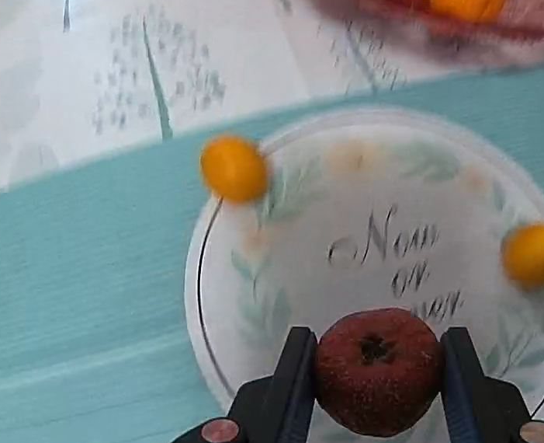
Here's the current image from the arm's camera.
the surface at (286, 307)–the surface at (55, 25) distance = 0.280 metres.
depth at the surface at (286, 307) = 0.220 metres.
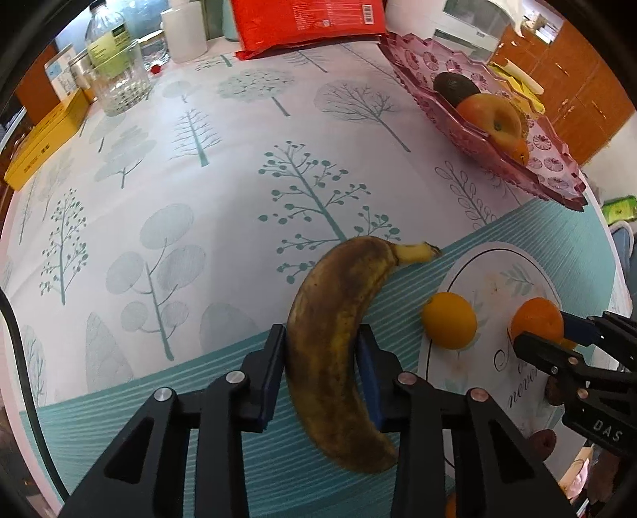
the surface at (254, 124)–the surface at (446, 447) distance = 0.290 metres.
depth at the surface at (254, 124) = 0.180 metres.
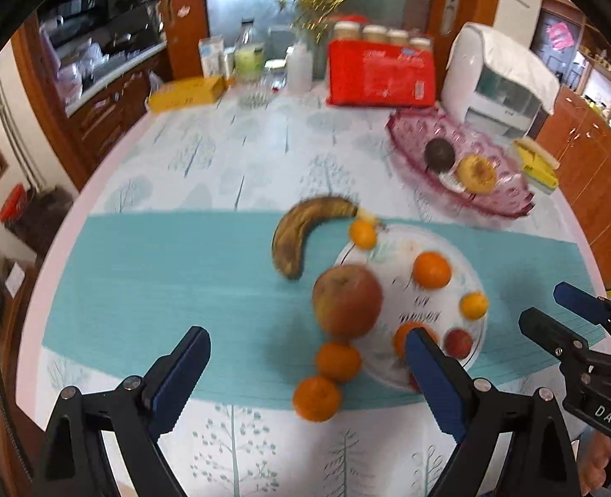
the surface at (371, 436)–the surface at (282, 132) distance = 0.469 metres.
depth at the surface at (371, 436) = 0.184 metres.
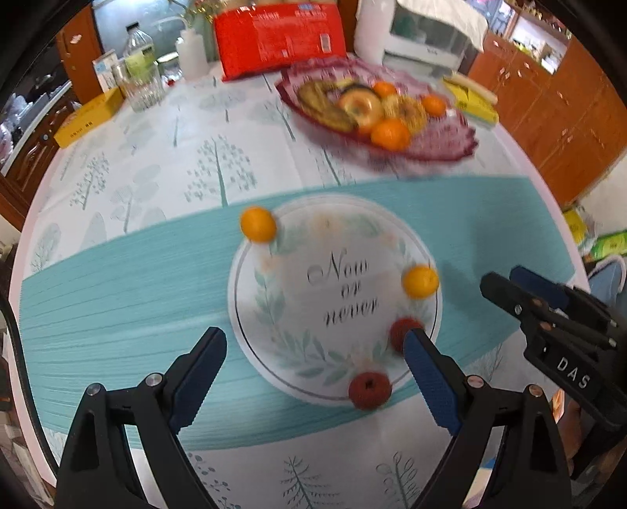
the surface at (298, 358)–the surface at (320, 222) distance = 0.131 metres.
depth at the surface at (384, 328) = 0.201 metres.
